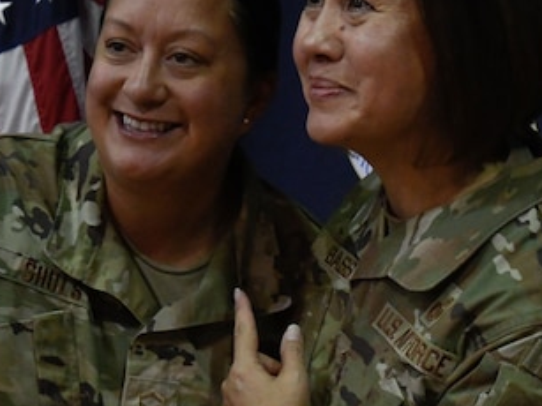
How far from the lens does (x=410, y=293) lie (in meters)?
1.32

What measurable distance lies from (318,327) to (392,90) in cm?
31

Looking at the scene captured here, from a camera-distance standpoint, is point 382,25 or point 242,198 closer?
point 382,25

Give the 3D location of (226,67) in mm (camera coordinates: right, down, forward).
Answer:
(-50, -151, 1598)

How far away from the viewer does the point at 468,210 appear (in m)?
1.33

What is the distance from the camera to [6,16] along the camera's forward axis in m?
3.10

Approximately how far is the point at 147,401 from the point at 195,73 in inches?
14.4

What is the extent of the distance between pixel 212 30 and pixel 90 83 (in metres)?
0.15

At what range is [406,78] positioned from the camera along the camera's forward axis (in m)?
1.32

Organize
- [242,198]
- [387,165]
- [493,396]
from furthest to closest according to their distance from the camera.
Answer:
[242,198], [387,165], [493,396]

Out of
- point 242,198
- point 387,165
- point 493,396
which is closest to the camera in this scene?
point 493,396

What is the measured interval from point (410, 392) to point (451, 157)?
0.23 metres

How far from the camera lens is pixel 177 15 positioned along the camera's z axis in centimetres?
157

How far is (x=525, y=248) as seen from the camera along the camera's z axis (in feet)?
4.15

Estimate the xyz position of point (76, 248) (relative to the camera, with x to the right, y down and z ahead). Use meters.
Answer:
(-0.22, 0.05, 1.58)

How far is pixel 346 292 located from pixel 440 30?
30cm

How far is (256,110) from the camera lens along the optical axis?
1.67m

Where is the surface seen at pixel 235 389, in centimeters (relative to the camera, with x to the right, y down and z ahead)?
(-3, 18, 141)

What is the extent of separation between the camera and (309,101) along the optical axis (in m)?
1.39

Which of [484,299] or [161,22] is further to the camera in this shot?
[161,22]

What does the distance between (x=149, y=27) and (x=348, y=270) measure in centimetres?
35

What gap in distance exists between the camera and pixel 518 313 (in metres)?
1.21
